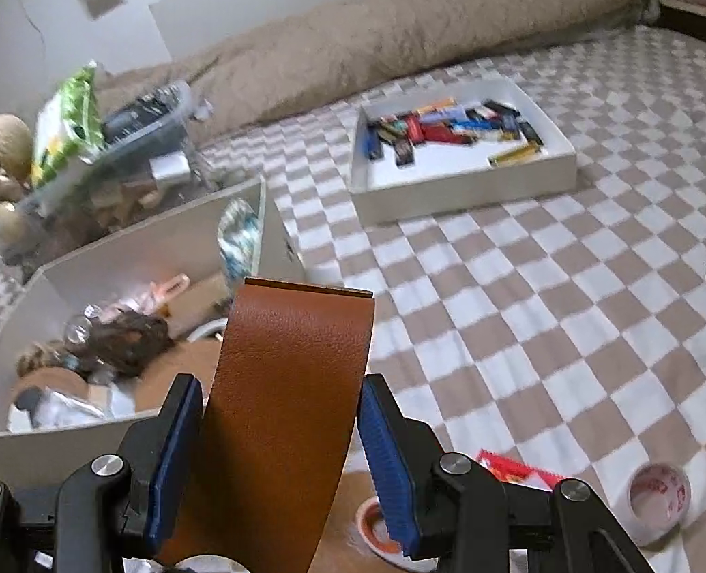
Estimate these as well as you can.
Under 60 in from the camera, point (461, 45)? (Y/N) Y
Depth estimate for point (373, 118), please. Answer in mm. 685 mm
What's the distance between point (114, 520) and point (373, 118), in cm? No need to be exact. 71 cm
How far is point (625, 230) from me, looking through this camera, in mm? 352 mm
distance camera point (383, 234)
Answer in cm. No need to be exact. 46 cm
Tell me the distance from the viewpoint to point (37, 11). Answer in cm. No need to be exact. 81 cm
